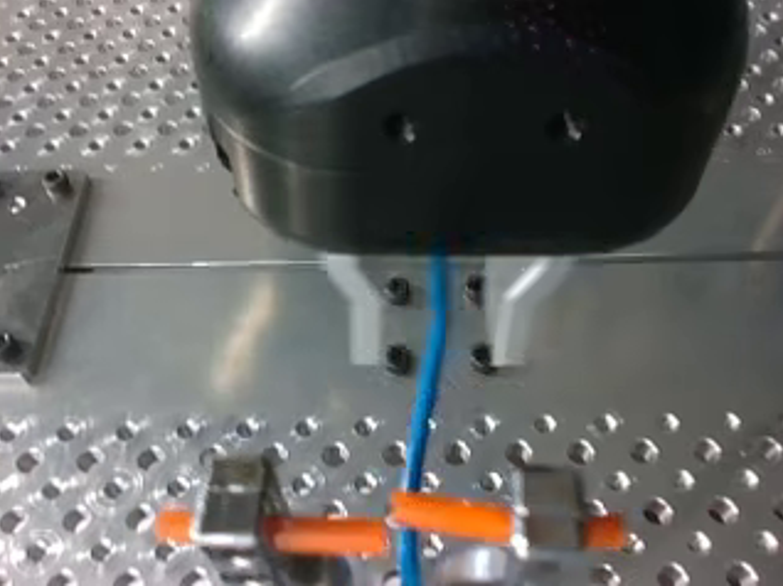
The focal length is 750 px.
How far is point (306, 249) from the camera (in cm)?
29.5
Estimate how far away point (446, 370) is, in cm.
26.3
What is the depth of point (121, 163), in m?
0.326
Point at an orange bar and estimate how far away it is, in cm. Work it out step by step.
Position in the image: (476, 520)
Edges: (392, 506), (511, 527)
Apparent size = √((511 − 392)² + (527 − 506)²) = 121 px
Actual size ≈ 1.1 cm
Distance = focal length × actual size ÷ apparent size = 750 × 1.1 ÷ 121 = 6.8 cm
